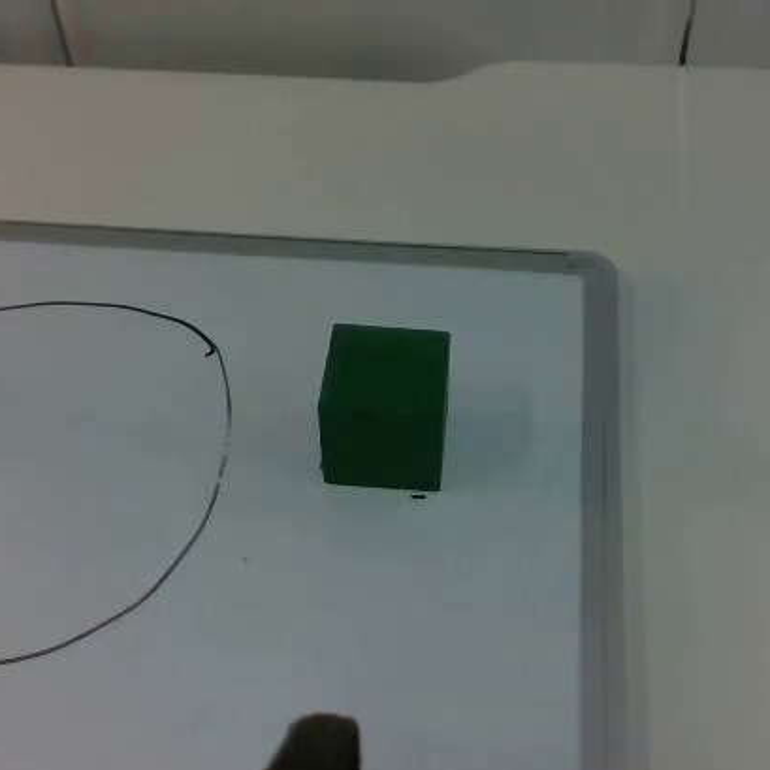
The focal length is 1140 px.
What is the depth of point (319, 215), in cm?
62.5
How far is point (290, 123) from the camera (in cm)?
68.5
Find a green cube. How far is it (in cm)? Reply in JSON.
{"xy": [385, 403], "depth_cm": 45.4}
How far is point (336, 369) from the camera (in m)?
0.464
